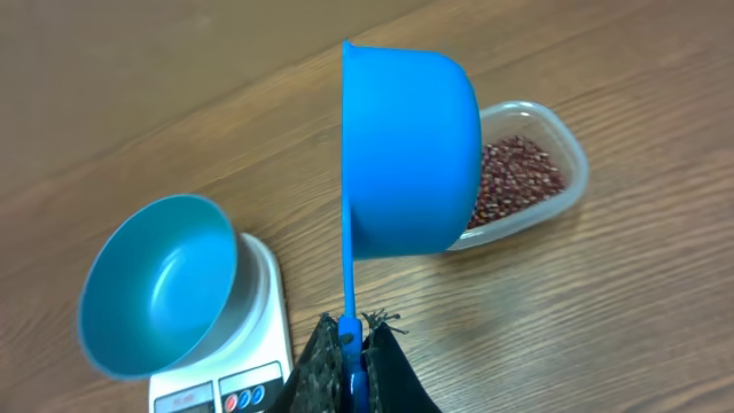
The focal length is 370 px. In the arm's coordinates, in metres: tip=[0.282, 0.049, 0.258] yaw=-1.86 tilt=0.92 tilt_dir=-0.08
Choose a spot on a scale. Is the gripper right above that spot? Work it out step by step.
Scale: at (233, 382)
Where the gripper would land: (446, 377)
Offset right in the image ≈ -0.201 m
Offset up in the image ≈ -0.005 m
Image right, in the arm's axes = (cos(yaw), sin(yaw)) = (cos(-1.86), sin(-1.86)) = (-0.285, -0.958)
Image up, in the arm's axes = (-sin(yaw), cos(yaw)) = (0.958, -0.285)
Move = offset right × image right + offset up × image up = -0.201 × (-0.285, -0.958) + (-0.005) × (0.958, -0.285) = (0.052, 0.194) m
New position = tip + move = (0.282, 0.049) + (0.052, 0.194) = (0.334, 0.243) m
Length of the move = √(0.052² + 0.194²) = 0.201 m
Lined up (within 0.02 m)? 0.201 ≥ 0.02, so no
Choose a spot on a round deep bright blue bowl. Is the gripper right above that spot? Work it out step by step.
Round deep bright blue bowl: at (158, 285)
Where the gripper would land: (446, 377)
Offset right in the image ≈ -0.298 m
Offset up in the image ≈ 0.090 m
Image right, in the arm's axes = (cos(yaw), sin(yaw)) = (cos(-1.86), sin(-1.86)) = (-0.285, -0.958)
Image up, in the arm's axes = (-sin(yaw), cos(yaw)) = (0.958, -0.285)
Move = offset right × image right + offset up × image up = -0.298 × (-0.285, -0.958) + 0.090 × (0.958, -0.285) = (0.171, 0.260) m
New position = tip + move = (0.282, 0.049) + (0.171, 0.260) = (0.453, 0.309) m
Length of the move = √(0.171² + 0.260²) = 0.311 m
Lined up (within 0.02 m)? 0.311 ≥ 0.02, so no
